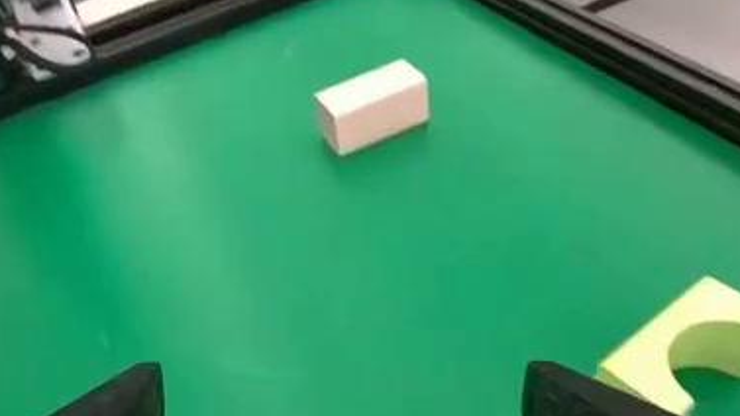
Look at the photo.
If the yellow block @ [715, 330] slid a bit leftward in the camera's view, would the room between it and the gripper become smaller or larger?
smaller
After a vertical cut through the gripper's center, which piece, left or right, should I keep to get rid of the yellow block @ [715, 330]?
left
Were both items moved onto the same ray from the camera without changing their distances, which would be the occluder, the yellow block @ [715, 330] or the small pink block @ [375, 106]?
the yellow block
